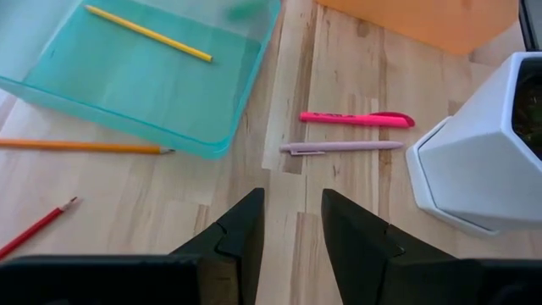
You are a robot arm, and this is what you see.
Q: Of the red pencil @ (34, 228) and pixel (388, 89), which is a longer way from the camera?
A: I'd go with pixel (388, 89).
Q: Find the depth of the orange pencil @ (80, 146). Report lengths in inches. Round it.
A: 11 in from the camera.
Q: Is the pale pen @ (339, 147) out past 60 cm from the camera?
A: no
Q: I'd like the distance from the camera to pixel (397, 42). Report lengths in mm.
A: Estimated at 375 mm.
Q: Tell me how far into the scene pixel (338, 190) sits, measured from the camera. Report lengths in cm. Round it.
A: I'd say 30 cm.
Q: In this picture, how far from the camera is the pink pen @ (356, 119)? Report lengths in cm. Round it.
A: I'd say 32 cm.
